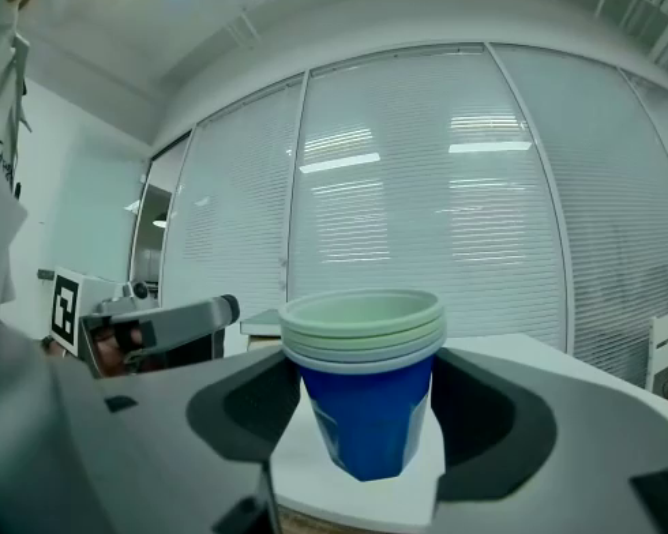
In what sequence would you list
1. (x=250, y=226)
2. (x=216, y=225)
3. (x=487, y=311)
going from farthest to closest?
(x=216, y=225)
(x=250, y=226)
(x=487, y=311)

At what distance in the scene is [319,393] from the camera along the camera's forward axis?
0.287 ft

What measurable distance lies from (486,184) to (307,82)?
1154 mm

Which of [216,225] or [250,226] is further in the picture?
[216,225]

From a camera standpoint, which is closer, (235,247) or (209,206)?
(235,247)

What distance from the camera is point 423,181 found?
693 mm

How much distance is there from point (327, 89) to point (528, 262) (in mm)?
1286

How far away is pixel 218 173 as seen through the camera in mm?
1142

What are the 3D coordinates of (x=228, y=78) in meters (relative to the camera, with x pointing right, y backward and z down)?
(-1.005, -1.317, -1.614)

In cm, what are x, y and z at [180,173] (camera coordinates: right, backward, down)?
(-119.4, -132.3, -67.2)

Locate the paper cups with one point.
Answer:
(361, 312)

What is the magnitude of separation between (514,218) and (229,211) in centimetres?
131.8

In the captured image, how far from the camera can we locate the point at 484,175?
1.966 feet

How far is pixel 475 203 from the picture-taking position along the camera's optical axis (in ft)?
2.010

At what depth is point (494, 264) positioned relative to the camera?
57.7 cm

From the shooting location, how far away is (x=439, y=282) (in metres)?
0.649

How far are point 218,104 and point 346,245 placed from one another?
1.629 metres

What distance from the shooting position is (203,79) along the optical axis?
1532mm
